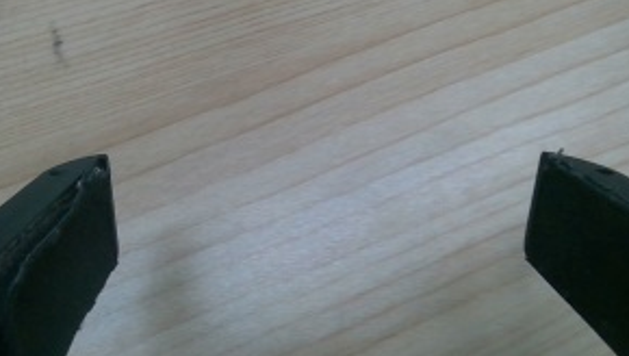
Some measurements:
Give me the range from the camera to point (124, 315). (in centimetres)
11 centimetres.
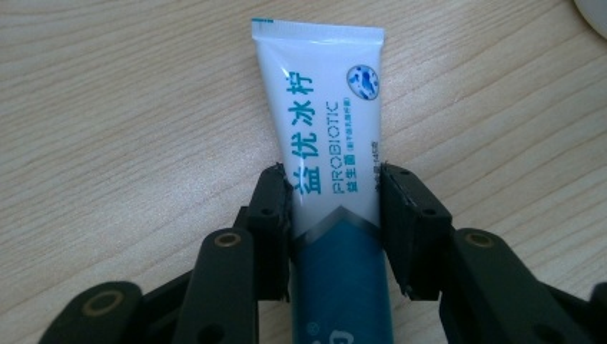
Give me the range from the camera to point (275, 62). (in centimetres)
8 centimetres.
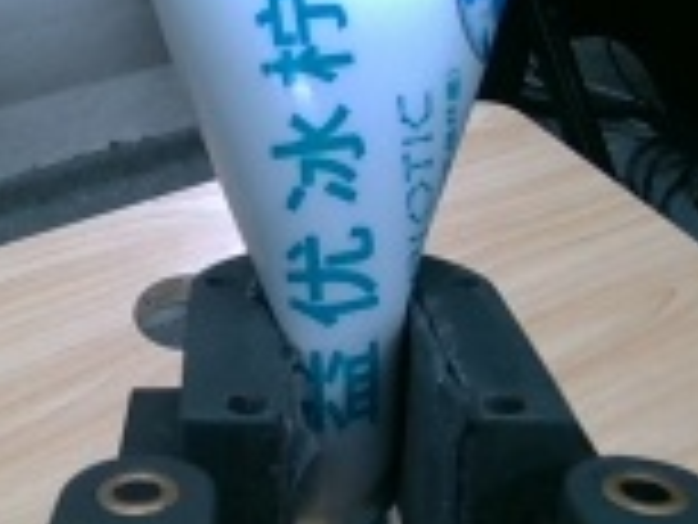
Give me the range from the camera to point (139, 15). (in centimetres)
197 centimetres.
